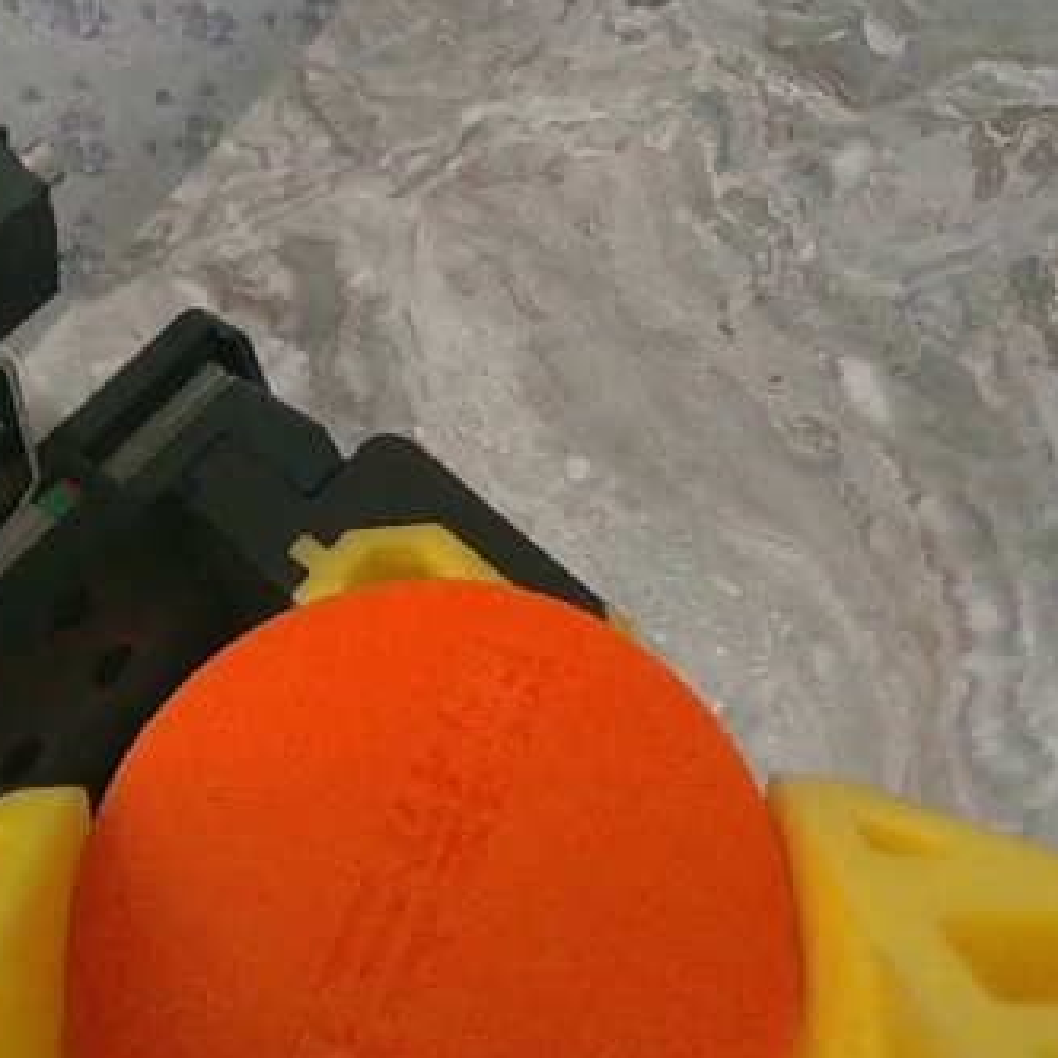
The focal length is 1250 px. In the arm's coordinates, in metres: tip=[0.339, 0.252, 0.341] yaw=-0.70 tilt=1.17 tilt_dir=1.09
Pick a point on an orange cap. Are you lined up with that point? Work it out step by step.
Orange cap: at (434, 868)
Spot straight below the gripper: (429, 848)
Error right in the image ≈ 0.005 m
Error up in the image ≈ -0.005 m
Image right, in the arm's axes = (cos(yaw), sin(yaw)) = (cos(-0.70), sin(-0.70)) = (0.765, -0.644)
Image up, in the arm's axes = (-sin(yaw), cos(yaw)) = (0.644, 0.765)
Move = error right × image right + error up × image up = 0.005 × (0.765, -0.644) + (-0.005) × (0.644, 0.765) = (0.001, -0.007) m
Target = tip + move = (0.339, 0.252) + (0.001, -0.007) = (0.340, 0.245) m
Distance to move = √(0.001² + (-0.007)²) = 0.007 m
Lined up (within 0.02 m)? 0.007 < 0.02, so yes
